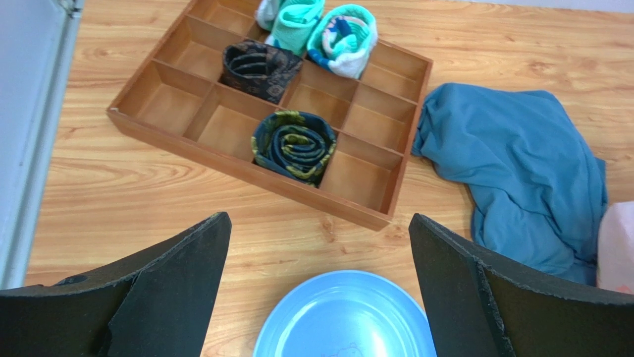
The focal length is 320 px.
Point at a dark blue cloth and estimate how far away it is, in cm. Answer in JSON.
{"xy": [501, 140], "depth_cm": 44.1}
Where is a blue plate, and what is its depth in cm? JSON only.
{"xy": [346, 316], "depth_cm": 35.5}
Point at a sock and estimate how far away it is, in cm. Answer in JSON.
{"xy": [291, 18], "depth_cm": 40.0}
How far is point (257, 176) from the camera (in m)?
0.375
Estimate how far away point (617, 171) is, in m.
0.509
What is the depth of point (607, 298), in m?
0.053
